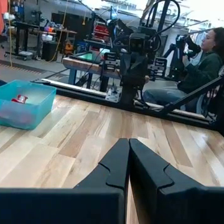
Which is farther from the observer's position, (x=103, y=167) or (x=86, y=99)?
(x=86, y=99)

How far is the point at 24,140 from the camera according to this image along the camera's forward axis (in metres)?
0.42

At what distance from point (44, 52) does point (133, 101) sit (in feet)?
14.93

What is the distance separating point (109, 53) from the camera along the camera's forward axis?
23.88 inches

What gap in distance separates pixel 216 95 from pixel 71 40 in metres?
4.38

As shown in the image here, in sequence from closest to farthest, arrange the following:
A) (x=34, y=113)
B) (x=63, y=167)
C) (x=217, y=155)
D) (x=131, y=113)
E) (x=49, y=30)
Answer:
(x=63, y=167)
(x=34, y=113)
(x=217, y=155)
(x=131, y=113)
(x=49, y=30)

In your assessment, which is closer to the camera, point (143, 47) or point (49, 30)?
point (143, 47)

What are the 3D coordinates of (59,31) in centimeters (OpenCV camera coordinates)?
(-119.3, -182.8, 457.1)

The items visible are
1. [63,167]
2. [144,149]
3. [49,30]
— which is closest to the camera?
[144,149]

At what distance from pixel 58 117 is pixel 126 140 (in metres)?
0.50

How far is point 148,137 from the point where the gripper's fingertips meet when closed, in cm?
47.6

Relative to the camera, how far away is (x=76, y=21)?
4472mm

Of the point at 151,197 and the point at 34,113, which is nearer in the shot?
the point at 151,197

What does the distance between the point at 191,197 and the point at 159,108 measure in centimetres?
74.1

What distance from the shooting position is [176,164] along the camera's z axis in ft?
1.52

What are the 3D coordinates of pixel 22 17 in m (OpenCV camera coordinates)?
(-2.002, -2.113, 4.500)

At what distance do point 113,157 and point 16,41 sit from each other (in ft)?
17.45

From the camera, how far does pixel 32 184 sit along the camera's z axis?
315 millimetres

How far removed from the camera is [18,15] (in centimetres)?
448.2

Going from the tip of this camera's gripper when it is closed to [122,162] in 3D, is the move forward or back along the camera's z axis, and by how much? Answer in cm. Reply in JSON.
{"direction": "back", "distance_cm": 3.4}

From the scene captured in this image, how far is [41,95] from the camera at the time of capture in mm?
638

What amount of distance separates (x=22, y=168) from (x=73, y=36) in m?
4.67

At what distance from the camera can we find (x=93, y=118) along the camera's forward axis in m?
0.62

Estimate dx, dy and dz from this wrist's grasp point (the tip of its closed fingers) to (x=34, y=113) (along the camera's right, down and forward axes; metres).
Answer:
(-0.187, -0.016, 0.350)

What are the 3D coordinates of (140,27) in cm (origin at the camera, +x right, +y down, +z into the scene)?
(8.8, -25.9, 61.6)

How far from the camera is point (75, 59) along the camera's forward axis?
1869mm

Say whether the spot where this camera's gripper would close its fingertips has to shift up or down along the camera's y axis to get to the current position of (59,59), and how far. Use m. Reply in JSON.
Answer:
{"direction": "up", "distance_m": 1.285}
